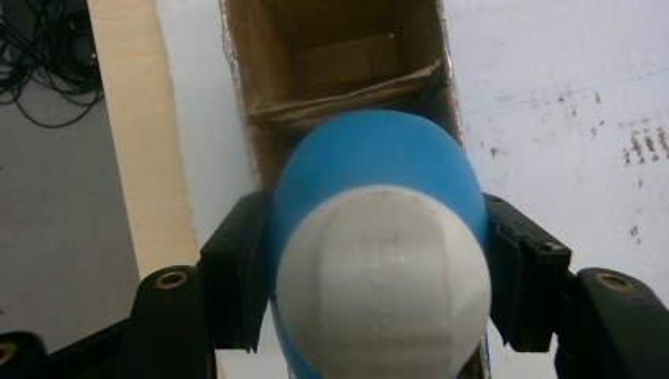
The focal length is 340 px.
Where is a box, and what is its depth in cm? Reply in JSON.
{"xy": [333, 57], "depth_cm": 32.7}
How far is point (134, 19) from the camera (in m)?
0.373
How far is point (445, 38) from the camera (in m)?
0.158
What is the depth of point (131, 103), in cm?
37.7
